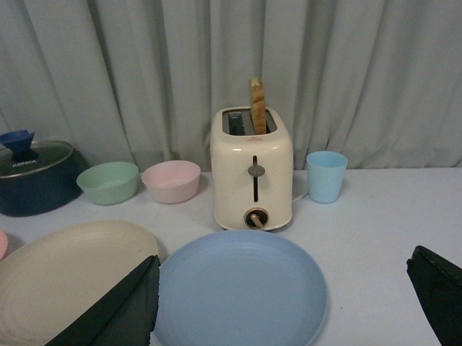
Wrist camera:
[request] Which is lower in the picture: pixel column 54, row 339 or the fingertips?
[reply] Pixel column 54, row 339
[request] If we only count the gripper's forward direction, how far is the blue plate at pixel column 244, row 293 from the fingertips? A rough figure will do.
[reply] 21 cm
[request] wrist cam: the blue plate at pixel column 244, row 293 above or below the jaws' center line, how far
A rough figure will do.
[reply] Down 26 cm
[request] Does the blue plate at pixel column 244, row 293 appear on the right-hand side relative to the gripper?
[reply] No
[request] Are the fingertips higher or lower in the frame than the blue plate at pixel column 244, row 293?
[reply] Higher
